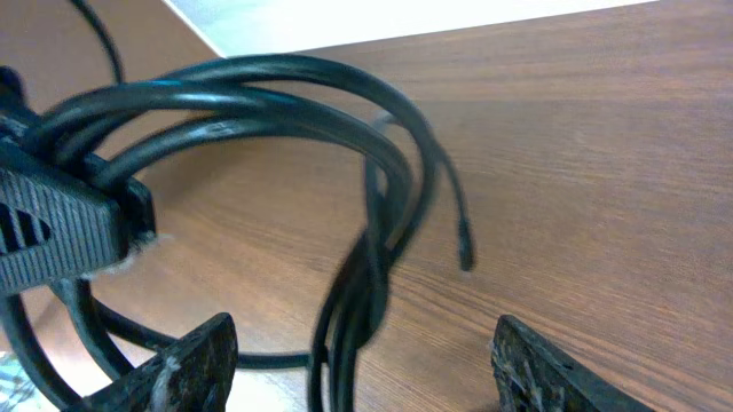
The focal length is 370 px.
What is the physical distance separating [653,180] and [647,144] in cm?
3.9

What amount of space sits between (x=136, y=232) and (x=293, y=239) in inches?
17.09

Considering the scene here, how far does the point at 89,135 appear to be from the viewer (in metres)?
0.078

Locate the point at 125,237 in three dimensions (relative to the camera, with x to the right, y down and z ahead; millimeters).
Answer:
(-53, 7, 82)

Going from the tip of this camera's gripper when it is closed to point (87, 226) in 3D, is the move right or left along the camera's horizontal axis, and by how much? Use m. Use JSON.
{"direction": "left", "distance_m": 0.059}

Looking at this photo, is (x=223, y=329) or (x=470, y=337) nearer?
(x=223, y=329)

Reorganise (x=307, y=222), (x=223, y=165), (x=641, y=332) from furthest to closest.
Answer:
(x=223, y=165) > (x=307, y=222) > (x=641, y=332)

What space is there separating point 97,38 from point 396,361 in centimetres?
90.3

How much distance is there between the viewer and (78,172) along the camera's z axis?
8.2 centimetres

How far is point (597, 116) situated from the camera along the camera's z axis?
38.2 cm

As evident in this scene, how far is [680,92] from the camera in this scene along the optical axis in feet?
1.152

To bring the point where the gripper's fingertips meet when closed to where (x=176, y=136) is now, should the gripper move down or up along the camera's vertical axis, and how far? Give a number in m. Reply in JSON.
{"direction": "up", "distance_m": 0.048}

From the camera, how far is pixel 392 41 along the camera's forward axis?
64.8 centimetres

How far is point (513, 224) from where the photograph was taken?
368 millimetres

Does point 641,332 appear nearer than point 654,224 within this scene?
Yes

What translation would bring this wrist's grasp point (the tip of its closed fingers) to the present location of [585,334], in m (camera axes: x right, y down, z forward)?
(0.175, 0.068, 0.196)

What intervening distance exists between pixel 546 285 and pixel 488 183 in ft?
0.417

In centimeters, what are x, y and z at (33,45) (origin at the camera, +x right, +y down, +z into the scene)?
(-64.4, -31.1, 72.1)

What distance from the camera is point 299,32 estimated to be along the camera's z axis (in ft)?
2.513

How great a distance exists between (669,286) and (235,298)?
479 mm

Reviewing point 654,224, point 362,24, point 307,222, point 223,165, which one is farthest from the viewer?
point 223,165

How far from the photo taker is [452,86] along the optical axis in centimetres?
51.2

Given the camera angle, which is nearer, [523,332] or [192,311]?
[523,332]

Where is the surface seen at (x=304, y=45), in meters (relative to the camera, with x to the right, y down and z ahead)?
(-0.128, -0.342, 0.797)

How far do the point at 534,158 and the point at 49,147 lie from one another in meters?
0.402

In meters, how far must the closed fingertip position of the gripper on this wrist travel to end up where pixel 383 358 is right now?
0.295

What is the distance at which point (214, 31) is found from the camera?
911mm
